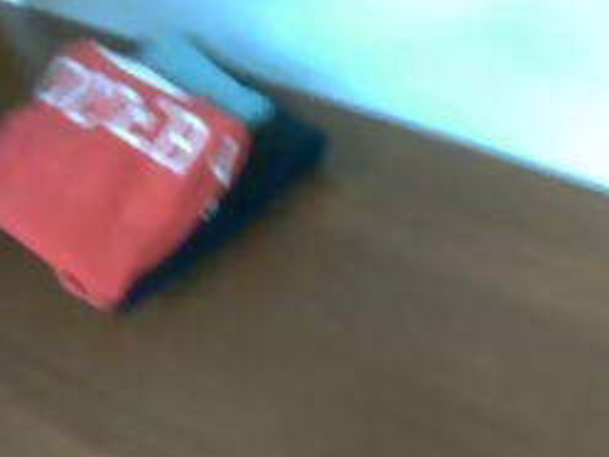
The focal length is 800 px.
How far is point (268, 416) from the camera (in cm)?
64.8
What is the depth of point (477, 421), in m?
0.628
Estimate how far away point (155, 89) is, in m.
0.715
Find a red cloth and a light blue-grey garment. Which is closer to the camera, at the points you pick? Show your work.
Red cloth: pixel (114, 163), depth ≈ 70.1 cm
Light blue-grey garment: pixel (173, 55), depth ≈ 78.2 cm
Compare the depths: 70.1 < 78.2
Closer to the camera: red cloth
